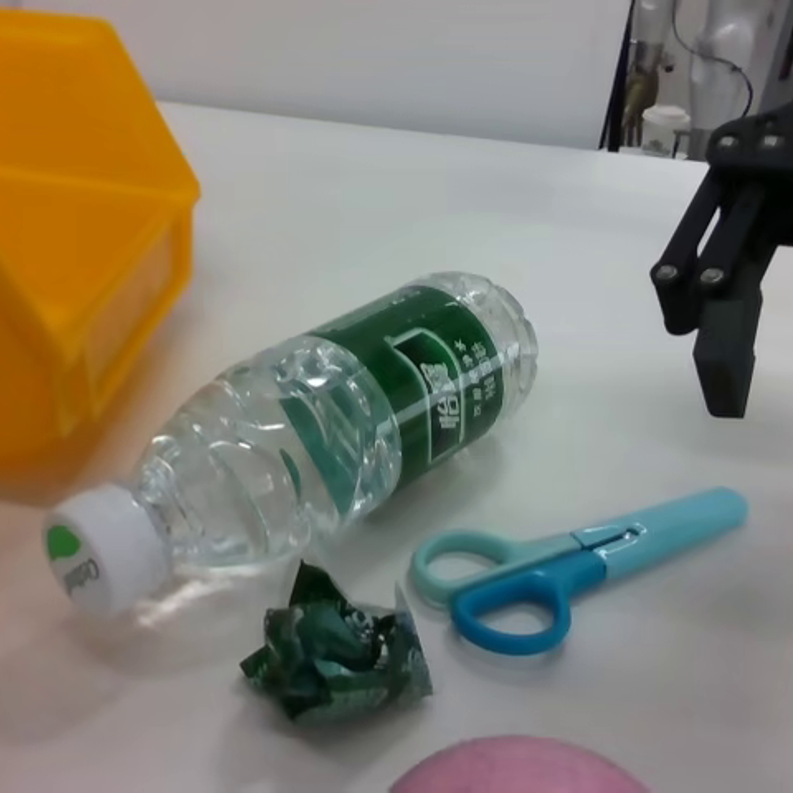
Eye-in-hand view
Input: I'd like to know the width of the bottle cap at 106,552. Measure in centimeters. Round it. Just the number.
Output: 3
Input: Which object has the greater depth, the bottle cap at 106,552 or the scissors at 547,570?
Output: scissors
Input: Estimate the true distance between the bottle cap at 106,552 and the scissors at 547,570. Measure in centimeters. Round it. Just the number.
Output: 13
